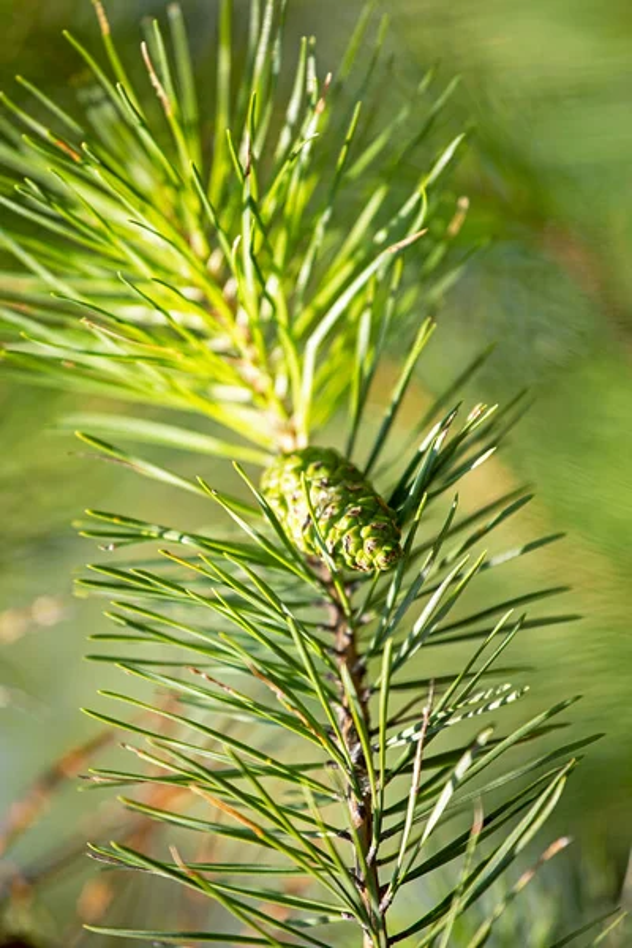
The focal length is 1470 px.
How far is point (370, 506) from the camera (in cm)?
29.4
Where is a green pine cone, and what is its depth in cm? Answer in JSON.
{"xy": [332, 509], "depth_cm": 29.4}
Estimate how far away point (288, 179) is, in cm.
32.1
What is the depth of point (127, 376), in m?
0.33
